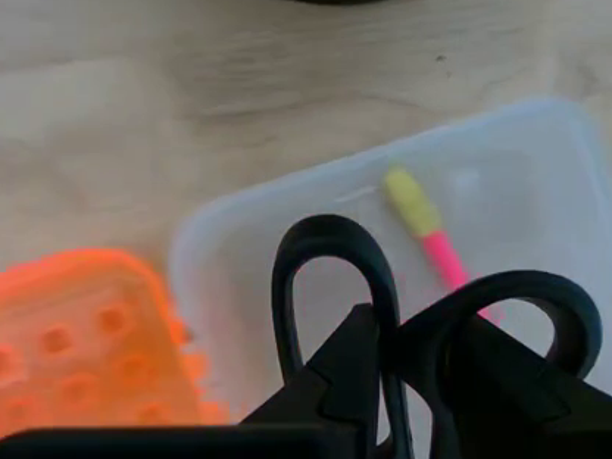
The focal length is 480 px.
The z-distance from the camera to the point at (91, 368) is 14.3 centimeters.
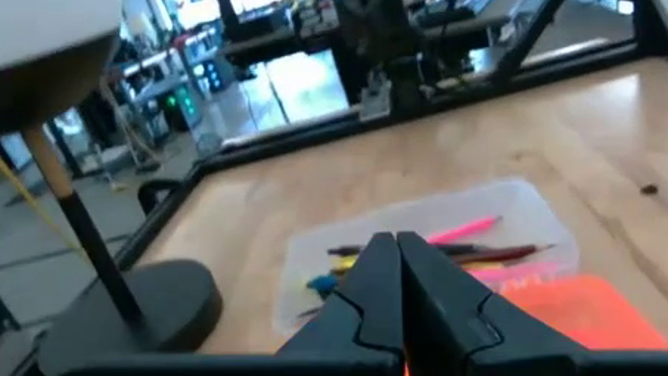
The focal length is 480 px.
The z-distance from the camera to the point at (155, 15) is 418.1 centimeters.
